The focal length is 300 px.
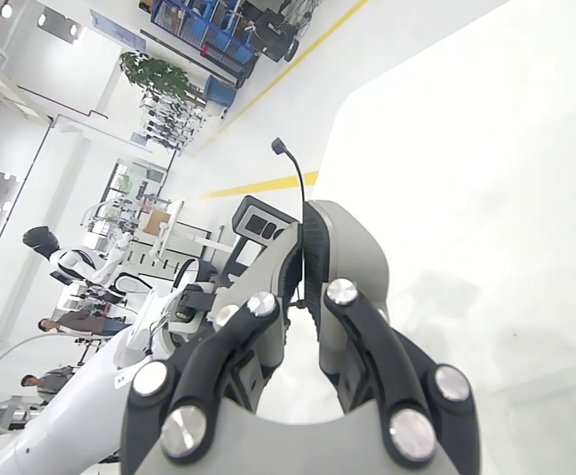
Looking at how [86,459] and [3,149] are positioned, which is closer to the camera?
[86,459]

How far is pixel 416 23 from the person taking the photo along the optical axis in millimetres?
1544

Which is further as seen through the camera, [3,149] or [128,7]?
[3,149]

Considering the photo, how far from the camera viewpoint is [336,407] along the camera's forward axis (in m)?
0.360

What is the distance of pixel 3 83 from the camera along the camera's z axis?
4992 millimetres

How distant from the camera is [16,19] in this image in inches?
202.54

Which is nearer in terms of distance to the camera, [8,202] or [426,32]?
[426,32]

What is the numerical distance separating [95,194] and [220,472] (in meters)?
6.931

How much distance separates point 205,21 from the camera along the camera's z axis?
4.227m

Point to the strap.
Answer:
(280, 146)

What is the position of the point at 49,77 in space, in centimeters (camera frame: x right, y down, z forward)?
(-435.9, -296.8, 553.1)

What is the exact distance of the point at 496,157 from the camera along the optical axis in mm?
281

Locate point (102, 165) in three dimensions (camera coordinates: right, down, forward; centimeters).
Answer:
(-361.7, -143.1, 595.2)

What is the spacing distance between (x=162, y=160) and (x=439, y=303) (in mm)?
6825

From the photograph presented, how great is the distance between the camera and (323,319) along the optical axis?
0.090 metres

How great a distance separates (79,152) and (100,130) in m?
0.567

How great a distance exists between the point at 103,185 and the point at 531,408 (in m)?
6.944

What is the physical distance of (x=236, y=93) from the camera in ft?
16.862
